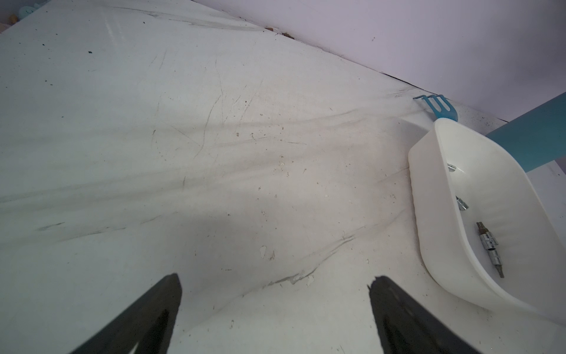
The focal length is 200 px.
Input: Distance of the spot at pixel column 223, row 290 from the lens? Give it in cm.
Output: 17.8 centimeters
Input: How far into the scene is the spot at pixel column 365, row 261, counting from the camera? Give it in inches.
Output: 9.1 inches
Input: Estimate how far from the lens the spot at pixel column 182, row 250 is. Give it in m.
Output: 0.184 meters
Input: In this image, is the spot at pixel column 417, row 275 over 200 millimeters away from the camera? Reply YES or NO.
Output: YES
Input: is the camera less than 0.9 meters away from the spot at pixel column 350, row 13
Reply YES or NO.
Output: YES
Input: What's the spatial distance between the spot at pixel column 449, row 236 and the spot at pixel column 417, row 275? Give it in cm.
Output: 6.0 centimeters
